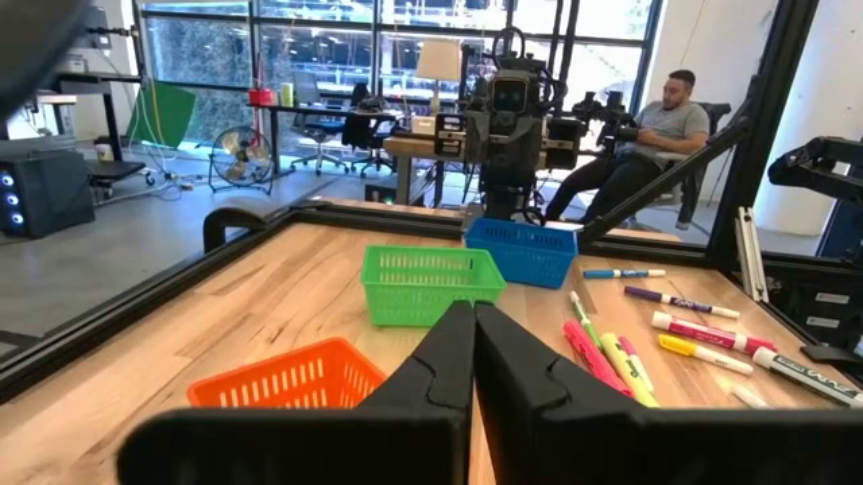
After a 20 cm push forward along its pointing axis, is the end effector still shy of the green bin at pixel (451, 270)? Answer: yes
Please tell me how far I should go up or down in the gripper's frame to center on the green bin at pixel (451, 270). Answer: 16.1 cm down
